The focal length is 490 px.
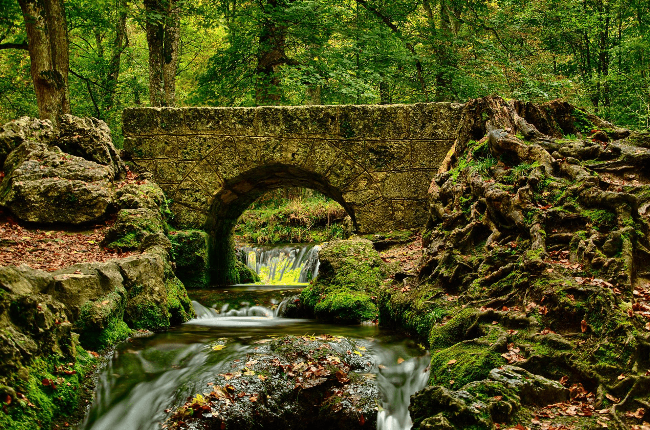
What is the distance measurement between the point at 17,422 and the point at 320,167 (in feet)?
20.6

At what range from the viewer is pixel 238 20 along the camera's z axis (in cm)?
1314

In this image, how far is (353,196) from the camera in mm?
8844

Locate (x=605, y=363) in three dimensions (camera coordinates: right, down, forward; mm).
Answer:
(1828, 967, 3172)

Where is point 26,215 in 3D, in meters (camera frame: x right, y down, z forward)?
(-4.27, 0.01, 6.97)

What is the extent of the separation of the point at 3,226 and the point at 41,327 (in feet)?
12.5

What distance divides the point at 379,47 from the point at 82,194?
9373mm

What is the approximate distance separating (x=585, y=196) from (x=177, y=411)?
4.09 m

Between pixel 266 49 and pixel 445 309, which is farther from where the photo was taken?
pixel 266 49

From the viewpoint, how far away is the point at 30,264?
18.0ft

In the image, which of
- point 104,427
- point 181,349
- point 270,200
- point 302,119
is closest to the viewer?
point 104,427

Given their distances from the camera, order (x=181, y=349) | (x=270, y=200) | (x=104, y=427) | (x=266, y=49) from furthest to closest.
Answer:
(x=270, y=200) > (x=266, y=49) > (x=181, y=349) > (x=104, y=427)

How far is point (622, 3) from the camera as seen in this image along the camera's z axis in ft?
40.8

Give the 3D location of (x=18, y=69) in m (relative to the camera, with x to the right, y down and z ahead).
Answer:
(-8.95, -4.27, 14.23)

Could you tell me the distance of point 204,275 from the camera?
29.9ft

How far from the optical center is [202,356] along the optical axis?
477 centimetres

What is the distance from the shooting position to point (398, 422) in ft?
12.6

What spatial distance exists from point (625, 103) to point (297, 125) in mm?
10224

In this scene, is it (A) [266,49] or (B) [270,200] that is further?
(B) [270,200]

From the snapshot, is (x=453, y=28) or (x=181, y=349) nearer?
(x=181, y=349)

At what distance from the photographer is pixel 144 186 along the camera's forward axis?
27.2ft

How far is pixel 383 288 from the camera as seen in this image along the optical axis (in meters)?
6.56

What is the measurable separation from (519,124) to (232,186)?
205 inches
